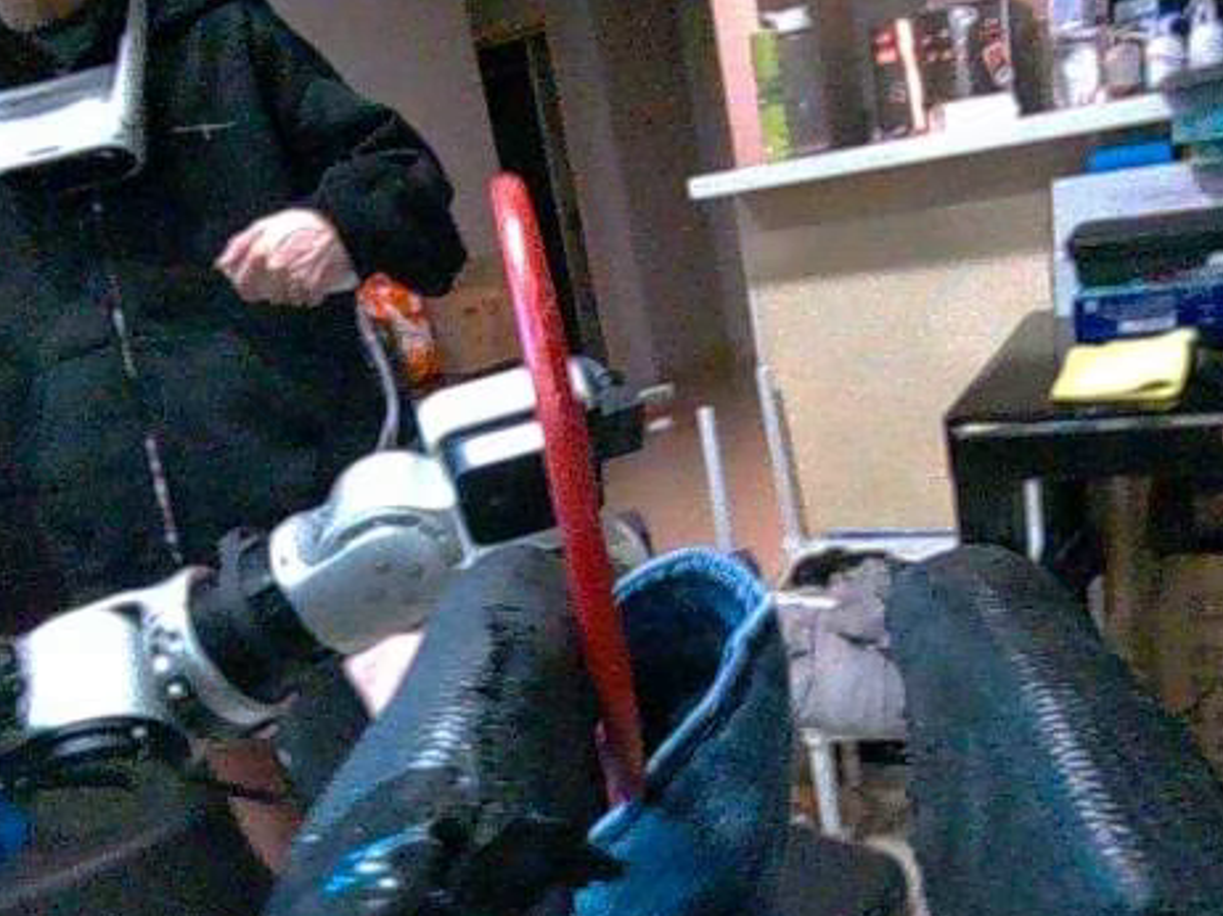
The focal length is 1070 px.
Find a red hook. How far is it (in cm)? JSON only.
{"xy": [581, 573], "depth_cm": 8.8}
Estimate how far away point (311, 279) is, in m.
0.996
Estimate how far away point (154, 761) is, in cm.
37.4
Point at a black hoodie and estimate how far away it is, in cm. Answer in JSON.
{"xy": [138, 387], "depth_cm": 105.3}
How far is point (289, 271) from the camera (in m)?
0.990
